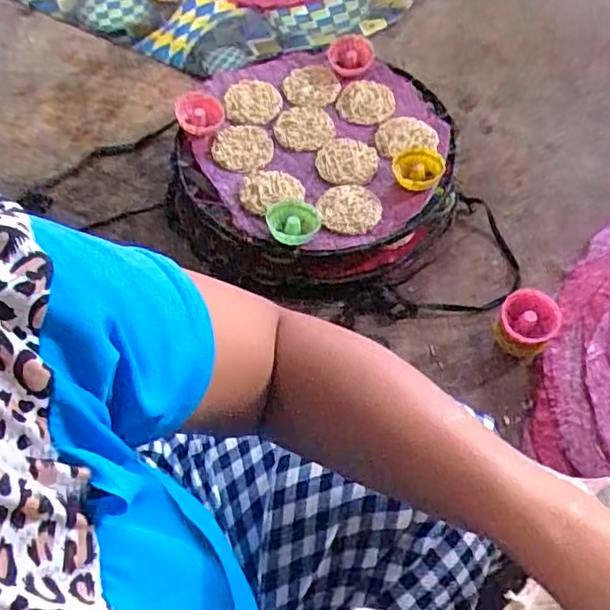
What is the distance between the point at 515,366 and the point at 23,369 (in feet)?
2.012

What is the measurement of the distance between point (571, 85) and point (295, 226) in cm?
52.6

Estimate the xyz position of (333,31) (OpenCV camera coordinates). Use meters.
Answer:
(0.044, -0.419, 0.957)

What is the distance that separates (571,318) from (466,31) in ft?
1.728

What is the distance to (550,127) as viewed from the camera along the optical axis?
897 millimetres

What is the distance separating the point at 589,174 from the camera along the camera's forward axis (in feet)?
2.849

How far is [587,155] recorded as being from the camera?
2.895ft

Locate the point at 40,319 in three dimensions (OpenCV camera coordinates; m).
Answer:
(-0.095, 0.005, 0.224)

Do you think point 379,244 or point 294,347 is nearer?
point 294,347

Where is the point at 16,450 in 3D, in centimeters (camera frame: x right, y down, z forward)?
(-9.8, 4.9, 21.1)

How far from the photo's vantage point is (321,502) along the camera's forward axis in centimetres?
45.4

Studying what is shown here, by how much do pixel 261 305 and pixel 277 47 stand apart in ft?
2.387

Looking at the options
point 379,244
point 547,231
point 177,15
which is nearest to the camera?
point 379,244

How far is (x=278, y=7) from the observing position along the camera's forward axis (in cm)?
100.1

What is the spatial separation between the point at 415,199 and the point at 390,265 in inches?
3.35

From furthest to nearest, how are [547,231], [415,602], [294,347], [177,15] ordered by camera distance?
[177,15]
[547,231]
[415,602]
[294,347]

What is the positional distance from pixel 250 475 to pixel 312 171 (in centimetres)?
43.5

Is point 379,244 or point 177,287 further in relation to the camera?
point 379,244

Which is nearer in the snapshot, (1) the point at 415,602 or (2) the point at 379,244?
(1) the point at 415,602

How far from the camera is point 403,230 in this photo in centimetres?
74.7

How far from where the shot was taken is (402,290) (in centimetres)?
77.8

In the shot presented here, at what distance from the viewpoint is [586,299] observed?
2.490ft

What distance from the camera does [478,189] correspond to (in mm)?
862
